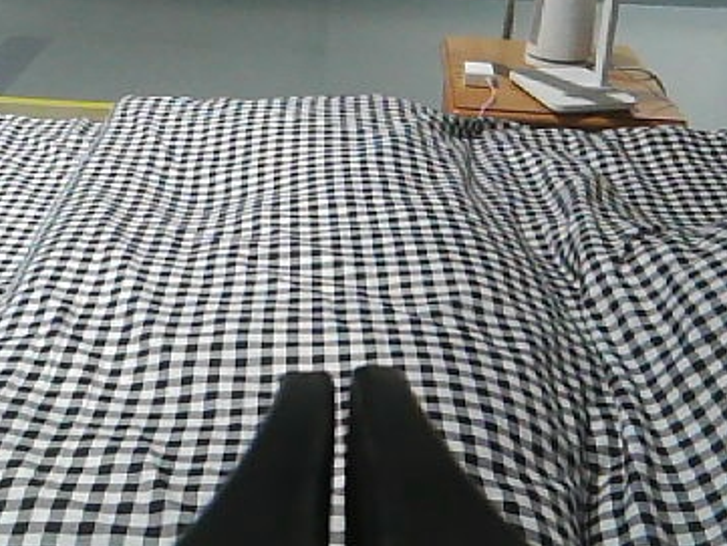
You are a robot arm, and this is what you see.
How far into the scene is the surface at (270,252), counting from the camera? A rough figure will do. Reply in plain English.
It's 99 centimeters away.
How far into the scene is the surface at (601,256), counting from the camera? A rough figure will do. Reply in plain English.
It's 100 centimeters away.
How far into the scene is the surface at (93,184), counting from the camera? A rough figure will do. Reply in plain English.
It's 122 centimeters away.
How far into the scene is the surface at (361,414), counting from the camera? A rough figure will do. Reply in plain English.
It's 11 centimeters away.
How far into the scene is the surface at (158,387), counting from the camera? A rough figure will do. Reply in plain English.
It's 79 centimeters away.
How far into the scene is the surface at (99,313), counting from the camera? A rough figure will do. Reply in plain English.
It's 89 centimeters away.
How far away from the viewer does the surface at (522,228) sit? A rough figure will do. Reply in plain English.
117 centimeters or so.
